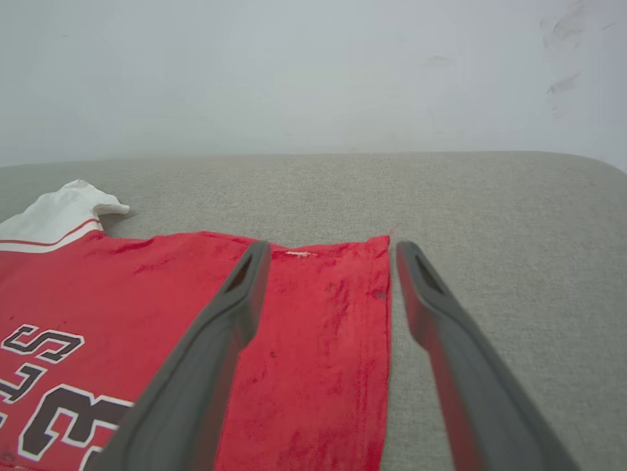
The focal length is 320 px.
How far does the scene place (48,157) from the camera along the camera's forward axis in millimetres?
765

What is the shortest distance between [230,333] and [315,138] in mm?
583

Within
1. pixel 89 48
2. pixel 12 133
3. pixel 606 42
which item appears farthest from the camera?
pixel 12 133

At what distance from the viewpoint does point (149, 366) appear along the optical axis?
22.0 centimetres

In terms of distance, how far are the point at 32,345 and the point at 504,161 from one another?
495 mm

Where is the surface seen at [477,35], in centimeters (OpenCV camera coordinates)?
(25.0, -30.7, 46.6)

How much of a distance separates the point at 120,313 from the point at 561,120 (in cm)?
68.8

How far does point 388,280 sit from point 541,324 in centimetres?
10.7

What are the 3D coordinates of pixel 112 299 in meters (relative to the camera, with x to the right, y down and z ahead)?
(-0.165, 0.052, 0.266)

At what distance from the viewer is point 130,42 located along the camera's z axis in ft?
1.841

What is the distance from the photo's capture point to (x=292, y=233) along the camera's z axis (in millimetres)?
302

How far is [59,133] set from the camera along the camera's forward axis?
71.5 cm

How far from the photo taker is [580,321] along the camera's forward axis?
0.208 meters

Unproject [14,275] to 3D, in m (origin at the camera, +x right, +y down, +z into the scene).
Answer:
(-0.285, 0.038, 0.307)

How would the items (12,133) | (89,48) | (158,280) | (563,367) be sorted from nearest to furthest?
(563,367) → (158,280) → (89,48) → (12,133)

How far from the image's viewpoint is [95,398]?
0.685 feet

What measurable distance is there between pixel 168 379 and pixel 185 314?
19.8 cm

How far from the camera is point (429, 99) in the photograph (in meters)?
0.538

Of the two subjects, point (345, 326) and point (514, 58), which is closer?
point (345, 326)

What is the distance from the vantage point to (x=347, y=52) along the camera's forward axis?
20.22 inches

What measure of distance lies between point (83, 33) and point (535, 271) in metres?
0.775

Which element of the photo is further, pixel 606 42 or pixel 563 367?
pixel 606 42

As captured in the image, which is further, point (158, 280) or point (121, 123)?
point (121, 123)
